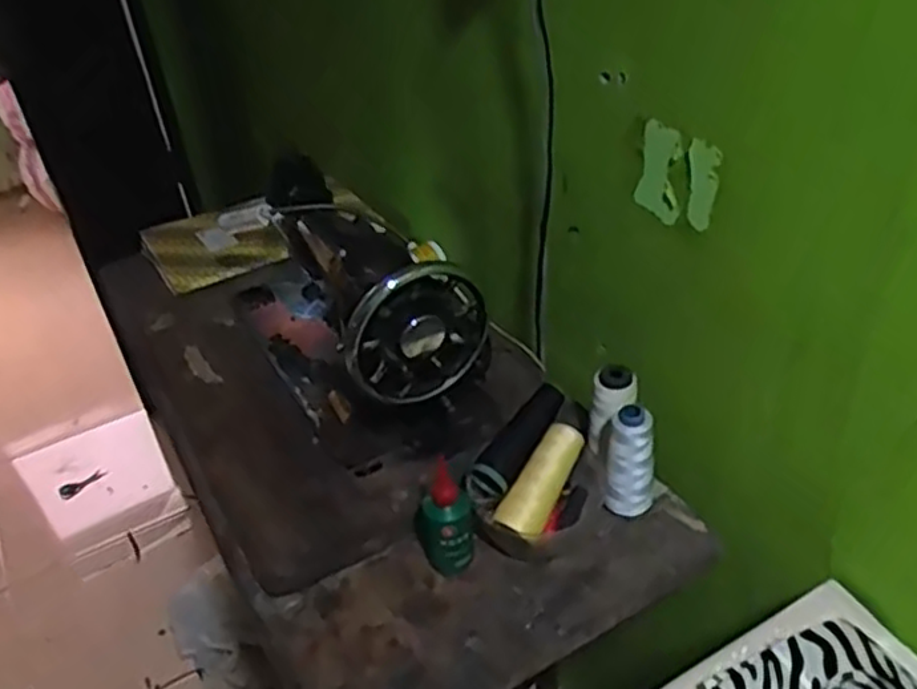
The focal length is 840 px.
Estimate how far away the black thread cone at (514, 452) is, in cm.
76.2
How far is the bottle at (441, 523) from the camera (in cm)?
72.8
